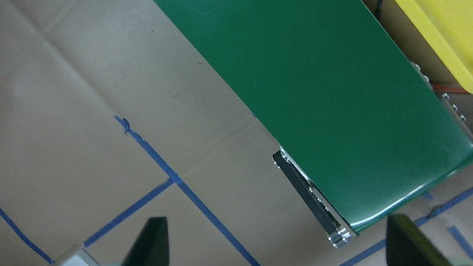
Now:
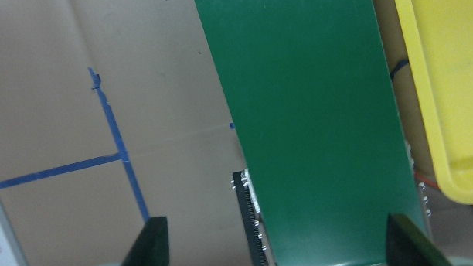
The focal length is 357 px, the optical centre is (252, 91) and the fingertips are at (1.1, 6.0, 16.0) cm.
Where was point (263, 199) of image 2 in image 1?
[307, 166]
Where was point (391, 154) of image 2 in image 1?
[403, 78]
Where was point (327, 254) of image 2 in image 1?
[384, 193]
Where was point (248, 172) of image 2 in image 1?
[283, 148]
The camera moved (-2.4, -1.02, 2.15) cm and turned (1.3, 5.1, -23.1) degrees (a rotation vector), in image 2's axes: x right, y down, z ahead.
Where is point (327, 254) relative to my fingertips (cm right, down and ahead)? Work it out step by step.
In image 1: (384, 193)
Lens distortion: small
Corrected for the turn = (384, 193) rotated by (-1.3, -5.1, 23.1) degrees = (300, 236)
Shift in x = 300 - 327 = -27 px
Pixels from centre = 300 - 252 = 48 px
Depth = (focal length * move right - pixels from centre * move ahead) / shift = (357 * (-2.4) - 48 * 2.15) / (-27) = (-856.8 - 103.2) / (-27) = -960 / (-27) = 35.6 cm
Right of the camera = (x - centre x) * depth / focal length = (327 - 252) * 35.6 / 357 = 7.5 cm
Down from the camera = (y - centre y) * depth / focal length = (254 - 91) * 35.6 / 357 = 16.3 cm
Offset = (right, down, depth) - fingertips = (7.5, 16.3, 35.6) - (1.1, 6.0, 16.0) = (6.4, 10.3, 19.6) cm
Is that point where the fingertips would close? no
